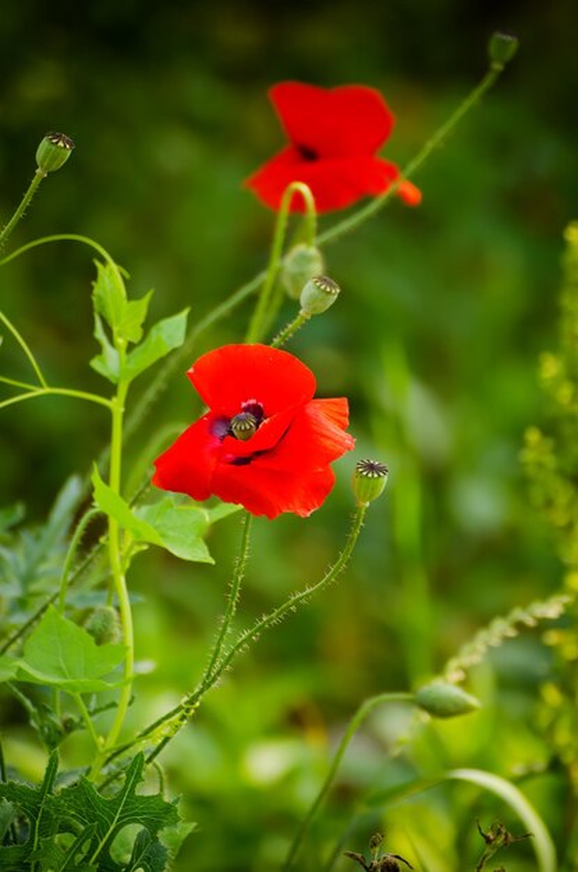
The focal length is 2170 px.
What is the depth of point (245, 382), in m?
0.682
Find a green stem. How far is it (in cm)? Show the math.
Position in the image: (259, 276)
Opposite edges: (126, 426), (497, 71)
Size in pixels = √((497 − 126)² + (426 − 71)²) = 513 px
Physical size ≈ 18.3 cm
Distance from the camera = focal length × physical size ÷ size in pixels = 2170 × 18.3 ÷ 513 = 77.4 cm
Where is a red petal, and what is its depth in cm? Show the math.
Position in the image: (322, 180)
Opposite edges: (245, 183), (397, 176)
Size in pixels = √((397 − 245)² + (183 − 176)²) = 152 px
Physical size ≈ 5.6 cm
Distance from the camera = focal length × physical size ÷ size in pixels = 2170 × 5.6 ÷ 152 = 79.9 cm
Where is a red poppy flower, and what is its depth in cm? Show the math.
Position in the image: (258, 435)
Opposite edges: (155, 461), (347, 422)
Size in pixels = √((347 − 155)² + (461 − 422)²) = 196 px
Physical size ≈ 6.0 cm
Distance from the camera = focal length × physical size ÷ size in pixels = 2170 × 6.0 ÷ 196 = 66.4 cm
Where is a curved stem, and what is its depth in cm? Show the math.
Position in the image: (117, 580)
Opposite edges: (95, 777), (123, 382)
Size in pixels = √((123 − 95)² + (777 − 382)²) = 396 px
Physical size ≈ 12.4 cm
Distance from the camera = focal length × physical size ÷ size in pixels = 2170 × 12.4 ÷ 396 = 67.9 cm
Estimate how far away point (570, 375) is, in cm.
90.4
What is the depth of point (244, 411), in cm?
68.6
